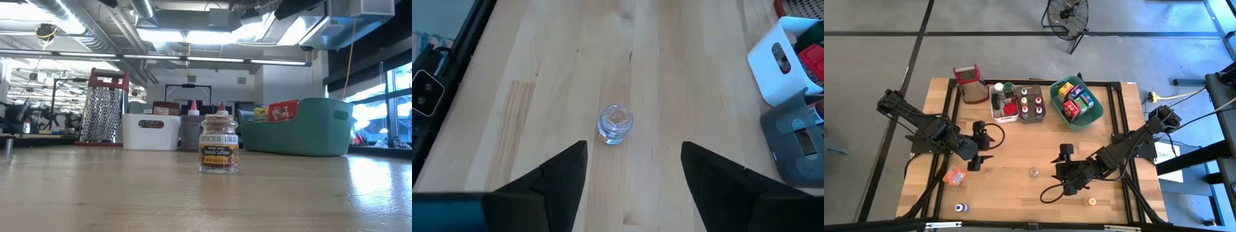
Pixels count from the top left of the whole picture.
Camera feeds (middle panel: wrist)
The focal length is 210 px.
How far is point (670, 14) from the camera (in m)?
0.414
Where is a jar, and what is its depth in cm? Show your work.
Pixel: (616, 124)
Edges: (600, 115), (627, 133)
Apparent size = √((627 - 600)² + (133 - 115)²) = 32 px
True size ≈ 3.8 cm
Distance from the camera = focal length · true size / apparent size = 210 · 3.8 / 32 = 24.9 cm
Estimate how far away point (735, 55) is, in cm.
40.6
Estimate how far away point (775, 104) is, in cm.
36.3
